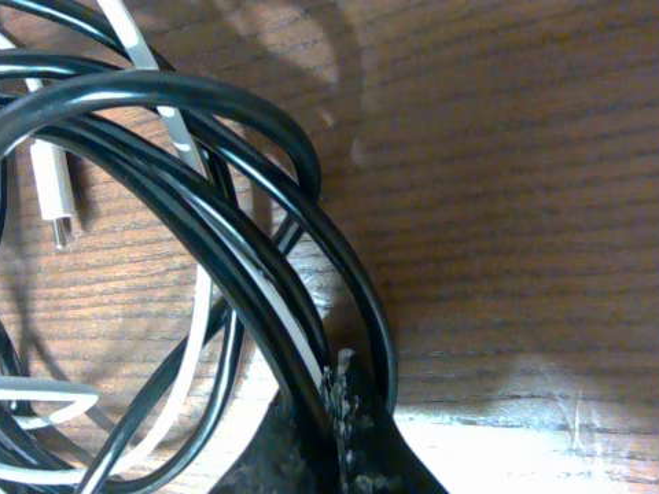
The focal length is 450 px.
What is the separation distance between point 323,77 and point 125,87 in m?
0.035

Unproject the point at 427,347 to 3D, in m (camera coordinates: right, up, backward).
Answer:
(0.020, -0.020, -0.090)

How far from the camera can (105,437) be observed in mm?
123

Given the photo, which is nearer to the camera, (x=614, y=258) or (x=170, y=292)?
(x=614, y=258)

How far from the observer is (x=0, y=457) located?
118 millimetres

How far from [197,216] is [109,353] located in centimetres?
6.2

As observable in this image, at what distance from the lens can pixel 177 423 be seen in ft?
0.372

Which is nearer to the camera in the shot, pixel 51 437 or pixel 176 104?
pixel 176 104

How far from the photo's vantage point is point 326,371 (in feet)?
0.271

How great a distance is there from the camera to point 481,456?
0.305 ft

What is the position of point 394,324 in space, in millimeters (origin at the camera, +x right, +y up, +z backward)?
(13, -16, -91)

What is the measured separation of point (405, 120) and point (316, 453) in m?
0.058

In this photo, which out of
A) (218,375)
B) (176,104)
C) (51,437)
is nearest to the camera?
(176,104)

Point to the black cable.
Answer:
[350, 280]

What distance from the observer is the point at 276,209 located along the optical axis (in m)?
0.090

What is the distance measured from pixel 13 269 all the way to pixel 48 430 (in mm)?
49

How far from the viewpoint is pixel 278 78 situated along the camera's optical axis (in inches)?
3.36

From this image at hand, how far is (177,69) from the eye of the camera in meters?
0.091
